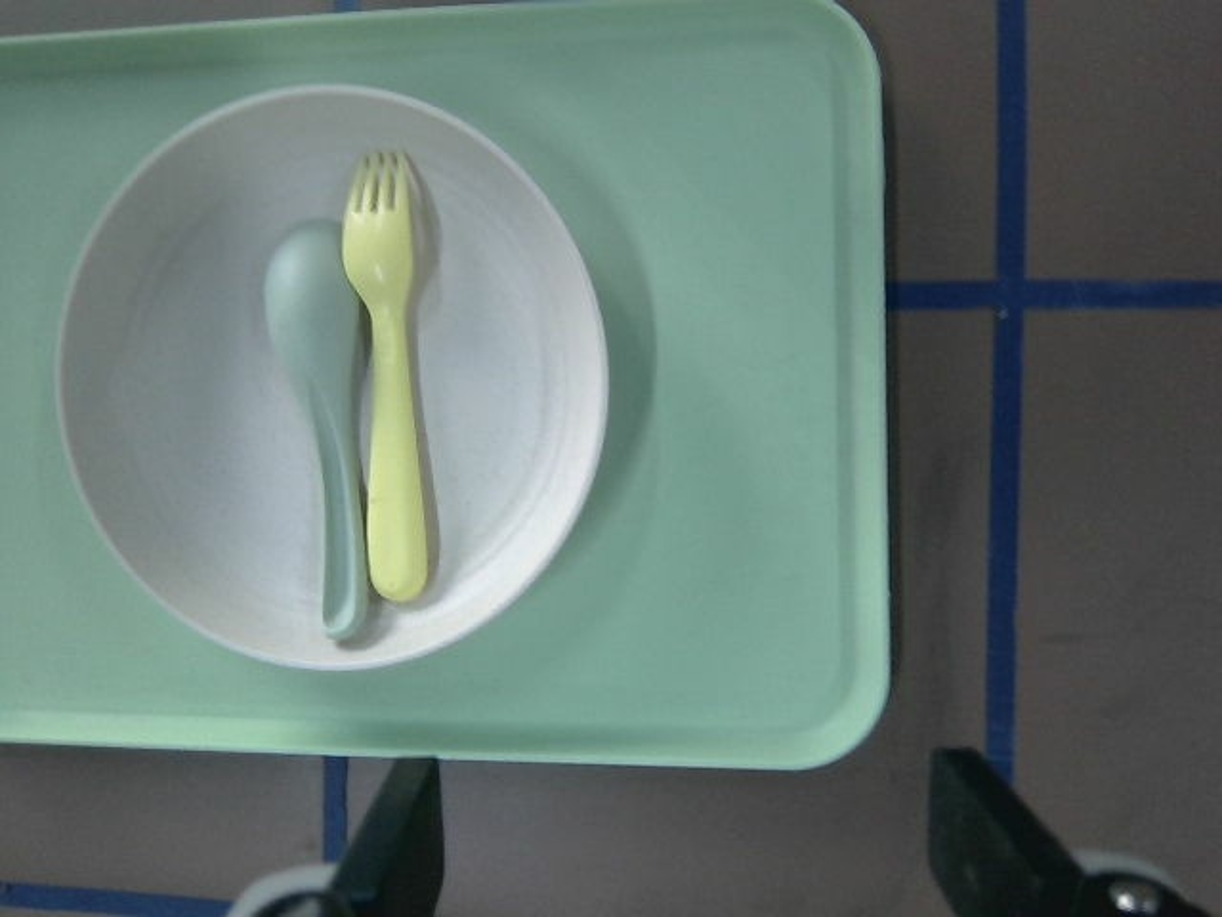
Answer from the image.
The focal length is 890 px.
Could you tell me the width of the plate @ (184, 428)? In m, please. Around 0.192m, I'd say.
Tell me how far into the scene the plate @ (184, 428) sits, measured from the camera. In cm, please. It's about 32.6cm away.
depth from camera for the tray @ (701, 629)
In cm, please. Roughly 31.8cm from the viewpoint.
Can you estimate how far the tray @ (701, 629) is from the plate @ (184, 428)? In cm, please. Best guess: 20.3cm.
